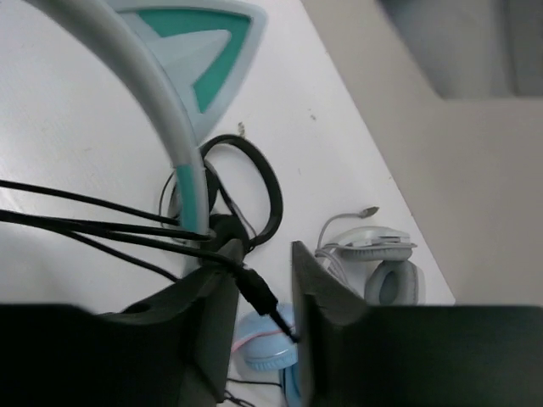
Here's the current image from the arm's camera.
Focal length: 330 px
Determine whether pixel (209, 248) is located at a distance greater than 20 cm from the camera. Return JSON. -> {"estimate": true}
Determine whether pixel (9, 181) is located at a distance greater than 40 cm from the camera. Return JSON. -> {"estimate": false}
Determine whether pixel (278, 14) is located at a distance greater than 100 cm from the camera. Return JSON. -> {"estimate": false}
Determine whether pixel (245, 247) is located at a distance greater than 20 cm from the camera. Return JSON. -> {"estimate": true}
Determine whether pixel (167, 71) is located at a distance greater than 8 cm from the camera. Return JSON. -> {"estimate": true}
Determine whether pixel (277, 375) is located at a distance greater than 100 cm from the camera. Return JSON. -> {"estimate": false}
